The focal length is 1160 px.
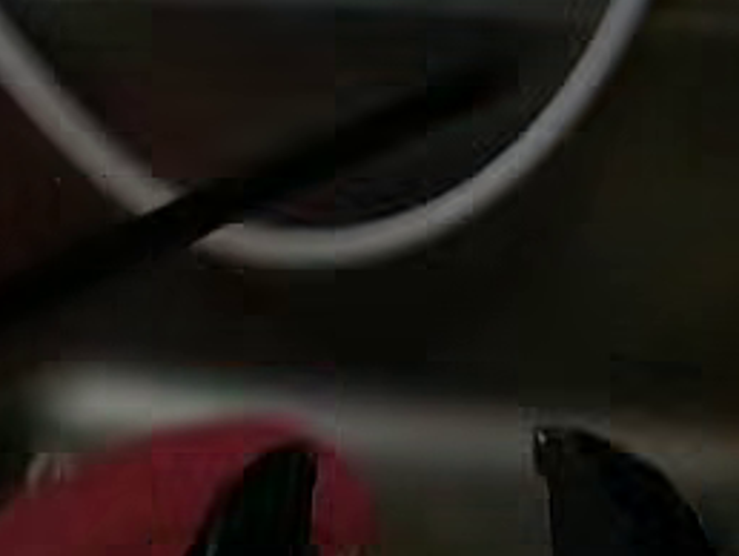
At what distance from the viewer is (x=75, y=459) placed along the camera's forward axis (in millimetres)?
446

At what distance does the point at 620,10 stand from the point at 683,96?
3.9 cm

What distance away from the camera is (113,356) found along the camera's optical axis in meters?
0.452

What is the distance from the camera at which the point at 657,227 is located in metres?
0.410

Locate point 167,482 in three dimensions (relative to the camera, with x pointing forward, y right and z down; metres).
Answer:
(0.381, -0.067, 0.068)

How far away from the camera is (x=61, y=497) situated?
0.397 metres

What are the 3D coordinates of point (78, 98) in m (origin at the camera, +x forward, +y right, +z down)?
(0.396, -0.101, -0.062)

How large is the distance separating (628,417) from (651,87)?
14.0cm

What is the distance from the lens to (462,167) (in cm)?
40.8

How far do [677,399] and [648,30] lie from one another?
0.502 ft

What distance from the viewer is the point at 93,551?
14.86 inches

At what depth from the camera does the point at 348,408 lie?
1.497 feet

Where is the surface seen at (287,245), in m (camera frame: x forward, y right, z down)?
(0.396, -0.028, -0.012)

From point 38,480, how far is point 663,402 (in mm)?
244

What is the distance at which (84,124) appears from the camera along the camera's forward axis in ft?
1.241

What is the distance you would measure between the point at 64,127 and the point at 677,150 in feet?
0.672

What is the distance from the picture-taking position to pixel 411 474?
445 mm
